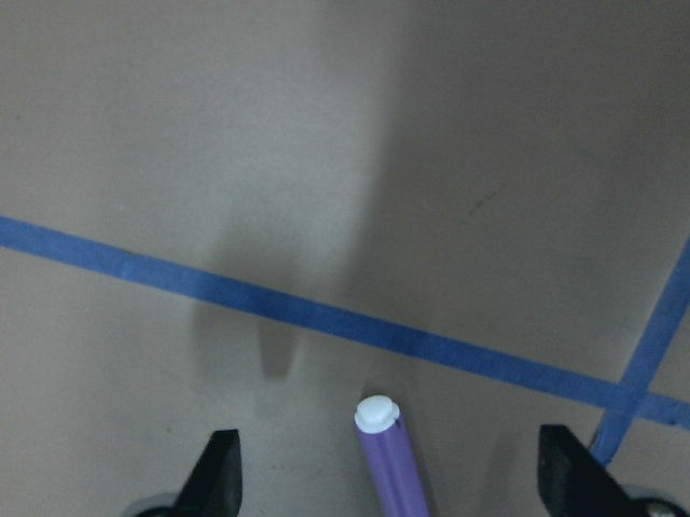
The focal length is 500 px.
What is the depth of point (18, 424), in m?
0.177
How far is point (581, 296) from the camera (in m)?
0.160
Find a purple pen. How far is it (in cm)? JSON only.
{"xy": [382, 431], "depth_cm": 16.1}
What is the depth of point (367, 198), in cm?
15.2
